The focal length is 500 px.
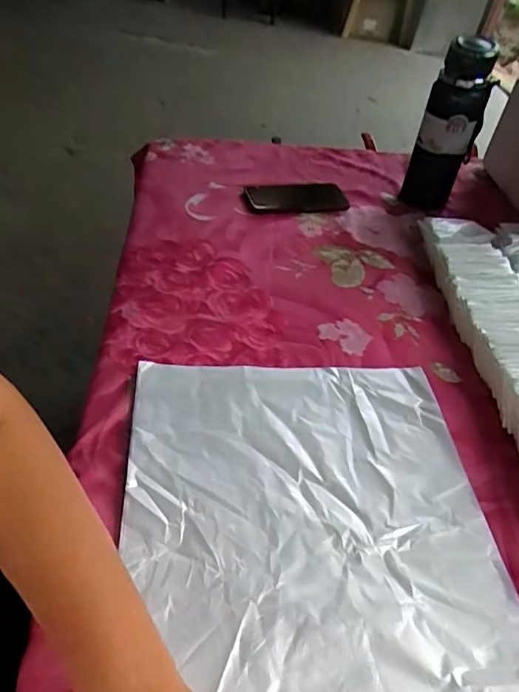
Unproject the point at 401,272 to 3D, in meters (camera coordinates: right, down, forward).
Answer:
(0.192, -0.100, 0.681)

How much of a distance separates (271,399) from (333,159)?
1.766 ft

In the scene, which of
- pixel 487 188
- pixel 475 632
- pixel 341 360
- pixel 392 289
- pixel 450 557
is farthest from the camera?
pixel 487 188

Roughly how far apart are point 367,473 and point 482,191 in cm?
64.2

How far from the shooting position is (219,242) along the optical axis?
2.273 ft

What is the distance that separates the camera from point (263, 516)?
420 mm

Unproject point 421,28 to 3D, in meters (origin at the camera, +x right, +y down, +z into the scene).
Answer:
(0.776, -1.526, 2.409)

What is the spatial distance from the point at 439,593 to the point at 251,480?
173 millimetres

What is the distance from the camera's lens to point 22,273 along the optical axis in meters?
1.75

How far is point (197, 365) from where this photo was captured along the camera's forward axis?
0.54m

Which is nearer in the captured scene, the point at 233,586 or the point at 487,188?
the point at 233,586

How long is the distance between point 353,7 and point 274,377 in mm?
2349

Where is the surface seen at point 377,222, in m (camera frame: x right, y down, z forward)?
(0.177, -0.186, 0.752)

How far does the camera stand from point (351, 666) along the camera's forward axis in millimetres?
350

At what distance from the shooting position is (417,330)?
613mm

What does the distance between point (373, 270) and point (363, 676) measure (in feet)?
1.58

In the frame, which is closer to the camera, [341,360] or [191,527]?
[191,527]

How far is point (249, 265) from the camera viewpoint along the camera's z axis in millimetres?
660

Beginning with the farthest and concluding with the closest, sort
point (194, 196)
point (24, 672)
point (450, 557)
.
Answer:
point (194, 196), point (450, 557), point (24, 672)

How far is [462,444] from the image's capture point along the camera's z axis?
495 millimetres

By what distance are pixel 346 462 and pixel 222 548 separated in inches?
5.58

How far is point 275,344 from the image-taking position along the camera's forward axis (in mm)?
574

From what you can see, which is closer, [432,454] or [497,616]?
[497,616]
